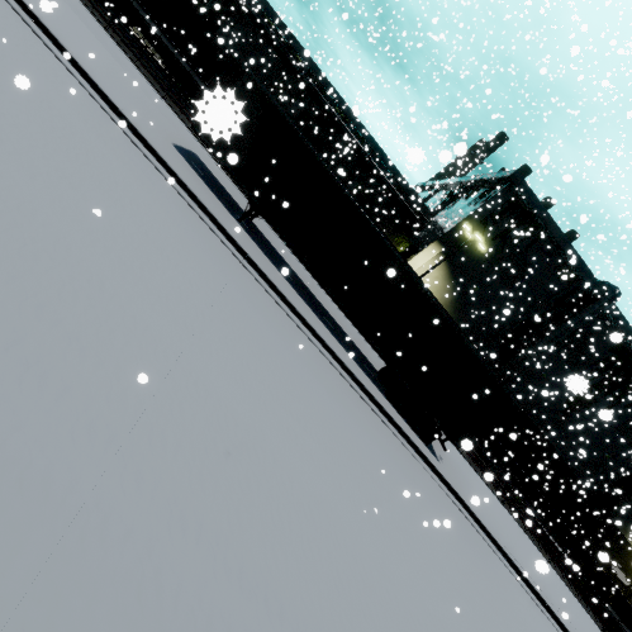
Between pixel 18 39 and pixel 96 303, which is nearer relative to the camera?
pixel 96 303

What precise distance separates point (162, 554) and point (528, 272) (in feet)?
121

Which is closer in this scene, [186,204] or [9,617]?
[9,617]

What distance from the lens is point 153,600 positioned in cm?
333

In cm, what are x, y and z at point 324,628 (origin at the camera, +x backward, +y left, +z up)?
(-492, -7, -354)

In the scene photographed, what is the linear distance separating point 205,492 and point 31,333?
2496 mm

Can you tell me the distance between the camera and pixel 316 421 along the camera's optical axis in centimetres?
890

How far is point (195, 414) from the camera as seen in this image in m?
5.34

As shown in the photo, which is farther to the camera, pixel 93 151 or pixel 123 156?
pixel 123 156

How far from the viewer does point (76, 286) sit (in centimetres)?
484

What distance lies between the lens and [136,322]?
548 centimetres

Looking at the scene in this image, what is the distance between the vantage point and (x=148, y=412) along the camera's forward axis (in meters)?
4.59

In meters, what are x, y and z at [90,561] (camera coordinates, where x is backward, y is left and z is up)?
(-3.07, 1.70, -1.83)

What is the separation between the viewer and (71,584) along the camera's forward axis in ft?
9.41

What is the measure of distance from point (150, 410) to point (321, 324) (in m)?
10.2

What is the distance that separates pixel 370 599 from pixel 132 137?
11737 mm

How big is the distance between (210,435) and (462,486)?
48.0 ft

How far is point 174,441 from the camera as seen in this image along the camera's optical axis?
4662 millimetres

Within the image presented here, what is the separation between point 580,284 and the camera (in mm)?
34520

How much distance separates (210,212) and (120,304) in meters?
7.05

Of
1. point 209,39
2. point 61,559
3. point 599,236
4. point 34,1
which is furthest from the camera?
point 209,39

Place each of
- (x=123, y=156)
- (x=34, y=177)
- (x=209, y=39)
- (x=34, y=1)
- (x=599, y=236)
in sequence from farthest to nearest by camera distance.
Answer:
(x=209, y=39), (x=34, y=1), (x=123, y=156), (x=599, y=236), (x=34, y=177)

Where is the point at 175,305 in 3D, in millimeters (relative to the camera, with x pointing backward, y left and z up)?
(-6757, 2416, 193)
